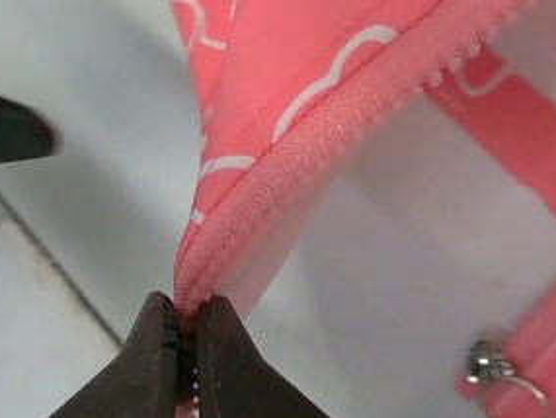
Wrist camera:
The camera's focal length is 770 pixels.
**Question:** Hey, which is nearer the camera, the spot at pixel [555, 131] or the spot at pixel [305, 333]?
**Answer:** spot at pixel [555, 131]

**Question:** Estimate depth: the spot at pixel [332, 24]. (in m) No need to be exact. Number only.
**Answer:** 0.15

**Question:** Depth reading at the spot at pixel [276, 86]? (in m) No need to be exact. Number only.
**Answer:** 0.15

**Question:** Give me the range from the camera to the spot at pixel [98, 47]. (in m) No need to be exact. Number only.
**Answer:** 0.34

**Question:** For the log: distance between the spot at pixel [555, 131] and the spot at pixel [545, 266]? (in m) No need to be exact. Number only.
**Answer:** 0.04

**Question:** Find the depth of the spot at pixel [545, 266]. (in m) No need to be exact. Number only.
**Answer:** 0.23

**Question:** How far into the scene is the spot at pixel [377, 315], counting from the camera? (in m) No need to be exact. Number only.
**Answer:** 0.26

